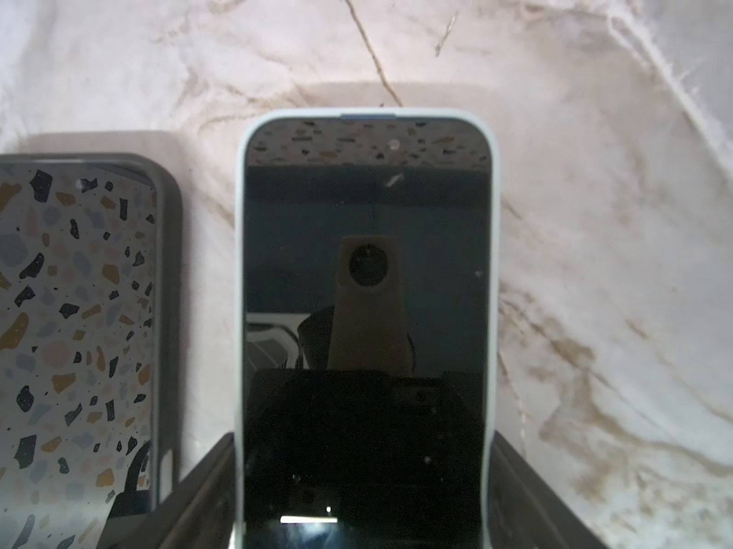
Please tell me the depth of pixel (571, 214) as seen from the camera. Depth: 9.9 cm.
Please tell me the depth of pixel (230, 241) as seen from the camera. Depth: 10.5 cm.
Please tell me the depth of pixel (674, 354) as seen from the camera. Depth: 9.7 cm.
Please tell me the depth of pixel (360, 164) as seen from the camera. Depth: 9.1 cm.
